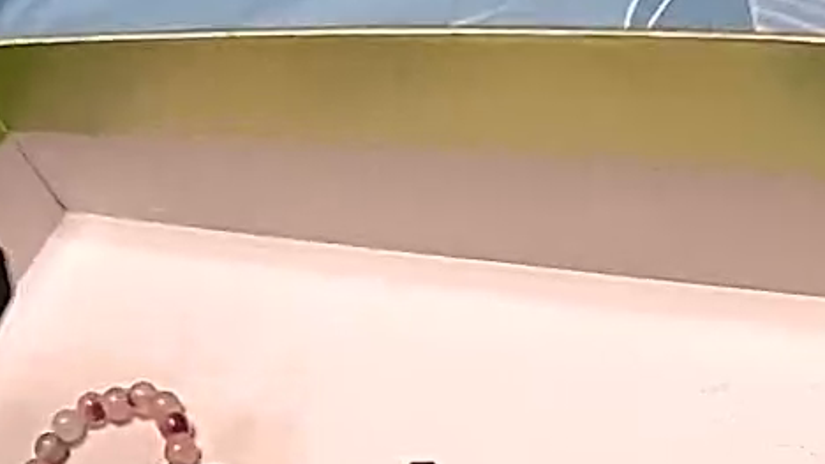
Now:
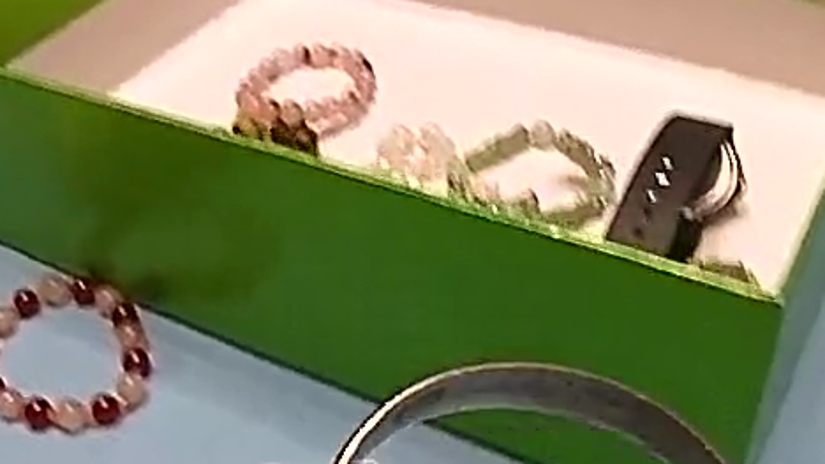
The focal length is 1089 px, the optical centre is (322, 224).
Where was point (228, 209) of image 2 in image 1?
out of view
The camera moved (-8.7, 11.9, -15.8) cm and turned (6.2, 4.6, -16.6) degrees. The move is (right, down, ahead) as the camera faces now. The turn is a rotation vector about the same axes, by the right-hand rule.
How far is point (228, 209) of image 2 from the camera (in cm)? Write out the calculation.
Same point in image 1: out of view, so can't triangulate
Depth ≈ 26.5 cm
